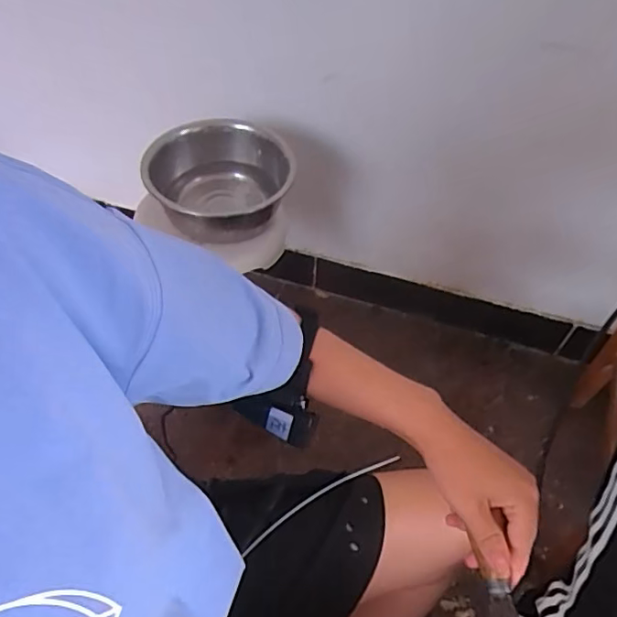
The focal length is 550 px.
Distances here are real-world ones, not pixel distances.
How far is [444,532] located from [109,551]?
0.45 m

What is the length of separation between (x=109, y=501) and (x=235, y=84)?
2.740 feet

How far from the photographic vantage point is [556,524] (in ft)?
3.73

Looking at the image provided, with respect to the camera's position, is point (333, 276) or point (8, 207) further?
point (333, 276)

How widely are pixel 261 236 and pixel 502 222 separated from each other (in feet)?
1.77

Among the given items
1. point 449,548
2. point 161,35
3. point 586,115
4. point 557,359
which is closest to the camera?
point 449,548

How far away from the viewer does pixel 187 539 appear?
32.9 cm

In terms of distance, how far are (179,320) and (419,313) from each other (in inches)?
45.65

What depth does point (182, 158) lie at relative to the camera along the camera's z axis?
97.9 cm

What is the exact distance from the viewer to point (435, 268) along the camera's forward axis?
1.31 metres

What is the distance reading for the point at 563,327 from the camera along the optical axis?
1286 millimetres

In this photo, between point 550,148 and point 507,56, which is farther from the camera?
point 550,148

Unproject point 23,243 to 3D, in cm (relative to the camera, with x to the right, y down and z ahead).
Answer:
(-11.6, -2.6, 21.4)

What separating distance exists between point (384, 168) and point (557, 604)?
81.2cm

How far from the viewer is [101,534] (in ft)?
0.75

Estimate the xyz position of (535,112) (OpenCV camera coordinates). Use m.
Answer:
(0.386, -0.337, 0.971)

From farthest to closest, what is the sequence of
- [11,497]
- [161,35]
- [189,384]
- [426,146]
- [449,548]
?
[426,146] → [161,35] → [449,548] → [189,384] → [11,497]

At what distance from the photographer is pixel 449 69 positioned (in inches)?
34.89

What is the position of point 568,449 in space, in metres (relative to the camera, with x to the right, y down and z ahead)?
(0.540, 0.296, 1.193)

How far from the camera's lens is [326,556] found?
562 mm

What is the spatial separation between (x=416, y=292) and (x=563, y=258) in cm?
32.9

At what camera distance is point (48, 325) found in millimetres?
224
